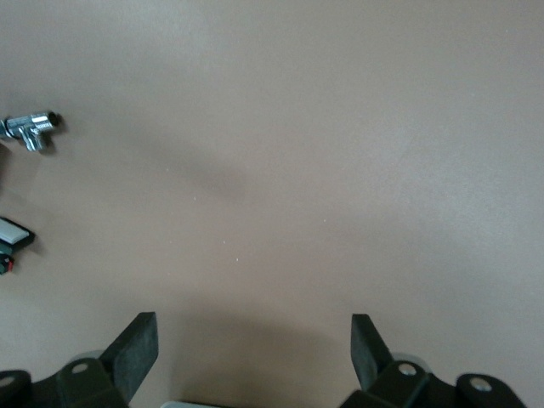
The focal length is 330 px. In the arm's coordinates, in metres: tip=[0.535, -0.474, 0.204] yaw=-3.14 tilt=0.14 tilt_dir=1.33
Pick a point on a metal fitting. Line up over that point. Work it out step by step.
Metal fitting: at (25, 127)
Going straight down, the gripper lands at: (271, 221)
Gap right in the image ≈ -0.250 m
Gap up in the image ≈ 0.107 m
Image right, in the arm's axes = (cos(yaw), sin(yaw)) = (cos(-3.14), sin(-3.14)) = (-1.000, -0.002)
Image up, in the arm's axes = (-sin(yaw), cos(yaw)) = (0.002, -1.000)
Move = gap right * image right + gap up * image up = -0.250 * (-1.000, -0.002) + 0.107 * (0.002, -1.000) = (0.250, -0.106) m
New position = tip + move = (0.535, -0.474) + (0.250, -0.106) = (0.785, -0.580) m
Length of the move = sqrt(0.250^2 + (-0.106)^2) = 0.272 m
Lined up before the move (within 0.02 m)? 0.272 >= 0.02, so no
